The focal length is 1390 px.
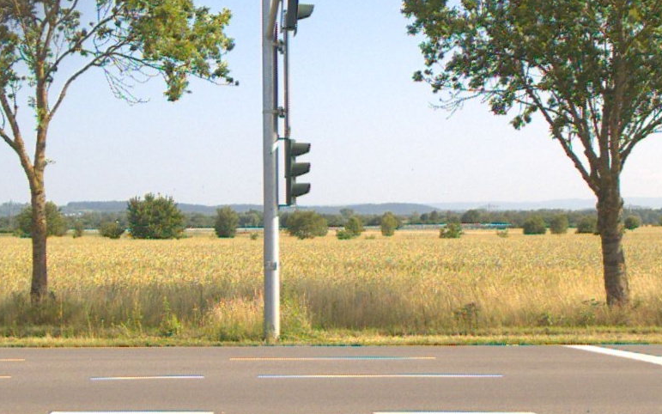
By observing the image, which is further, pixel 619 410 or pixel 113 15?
pixel 113 15

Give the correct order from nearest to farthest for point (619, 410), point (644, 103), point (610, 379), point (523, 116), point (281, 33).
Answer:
1. point (619, 410)
2. point (610, 379)
3. point (281, 33)
4. point (644, 103)
5. point (523, 116)

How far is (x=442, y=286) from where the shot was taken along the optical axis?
127 feet

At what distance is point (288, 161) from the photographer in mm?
25059

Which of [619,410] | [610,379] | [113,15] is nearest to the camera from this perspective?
[619,410]

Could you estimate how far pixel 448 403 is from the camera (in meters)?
13.7

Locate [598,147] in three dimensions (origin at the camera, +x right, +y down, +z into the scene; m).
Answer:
(6.50, -1.39, 34.21)

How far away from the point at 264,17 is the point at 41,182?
10.2m

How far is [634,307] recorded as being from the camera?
3407 centimetres

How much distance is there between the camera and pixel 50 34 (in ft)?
108

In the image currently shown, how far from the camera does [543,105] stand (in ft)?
113

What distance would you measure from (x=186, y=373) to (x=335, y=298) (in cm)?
1927

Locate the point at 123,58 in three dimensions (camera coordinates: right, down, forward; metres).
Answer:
(-4.88, -3.31, 32.35)

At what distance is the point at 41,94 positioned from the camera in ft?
108

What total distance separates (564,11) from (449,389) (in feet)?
64.8

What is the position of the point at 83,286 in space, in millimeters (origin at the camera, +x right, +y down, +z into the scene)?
(-7051, 2150, 39145)

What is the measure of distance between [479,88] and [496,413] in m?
26.5

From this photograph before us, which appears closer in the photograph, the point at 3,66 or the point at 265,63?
the point at 265,63

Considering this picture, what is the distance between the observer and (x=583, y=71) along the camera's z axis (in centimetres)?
3346

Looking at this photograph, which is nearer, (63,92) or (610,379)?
(610,379)

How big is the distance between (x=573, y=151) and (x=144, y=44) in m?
10.9

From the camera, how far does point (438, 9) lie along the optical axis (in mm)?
35824

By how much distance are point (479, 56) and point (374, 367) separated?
2141cm
